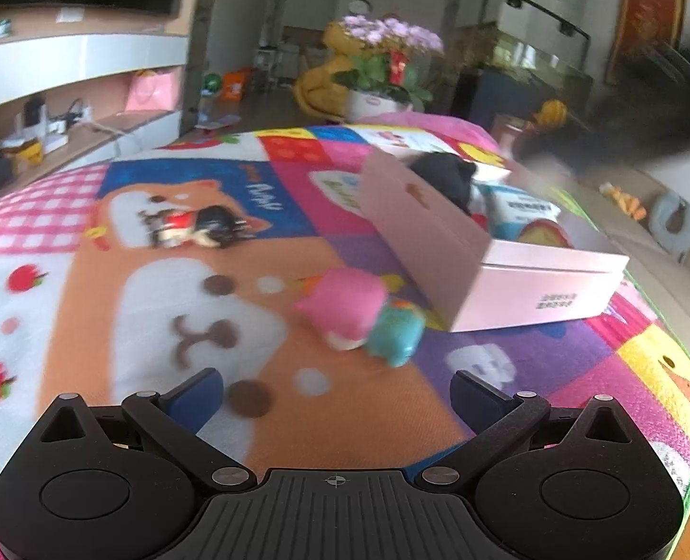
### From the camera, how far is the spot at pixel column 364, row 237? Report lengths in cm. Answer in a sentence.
The distance between the lens and the spot at pixel column 364, row 237 is 30.6 centimeters.

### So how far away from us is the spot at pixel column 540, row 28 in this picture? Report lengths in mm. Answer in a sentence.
The estimated depth of the spot at pixel column 540, row 28 from the camera is 2311 millimeters.

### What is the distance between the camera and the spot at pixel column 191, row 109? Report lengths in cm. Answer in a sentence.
The spot at pixel column 191, row 109 appears at a camera distance of 221.0 centimeters.

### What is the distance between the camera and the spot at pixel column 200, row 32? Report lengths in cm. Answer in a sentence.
Measured from the camera, the spot at pixel column 200, row 32 is 193.7 centimeters away.

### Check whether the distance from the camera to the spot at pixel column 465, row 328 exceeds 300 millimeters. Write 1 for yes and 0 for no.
0

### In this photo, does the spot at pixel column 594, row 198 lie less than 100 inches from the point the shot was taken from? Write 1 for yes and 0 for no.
1

